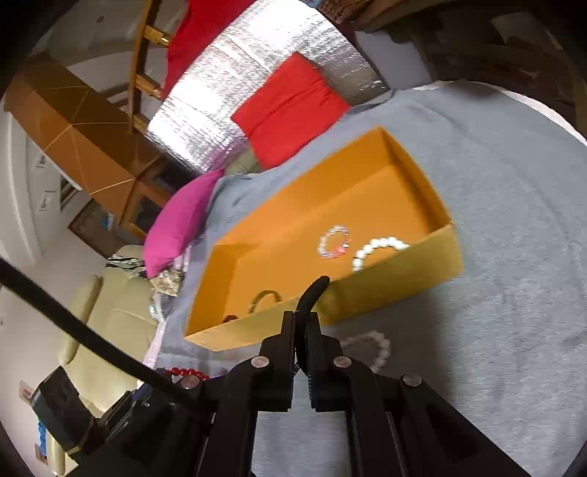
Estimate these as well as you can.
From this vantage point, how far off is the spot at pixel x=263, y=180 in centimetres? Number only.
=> 66
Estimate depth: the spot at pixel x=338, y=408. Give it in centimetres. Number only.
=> 7
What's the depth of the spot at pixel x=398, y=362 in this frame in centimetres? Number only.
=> 15
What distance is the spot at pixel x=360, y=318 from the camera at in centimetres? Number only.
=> 19
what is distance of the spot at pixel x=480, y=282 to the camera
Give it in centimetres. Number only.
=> 13
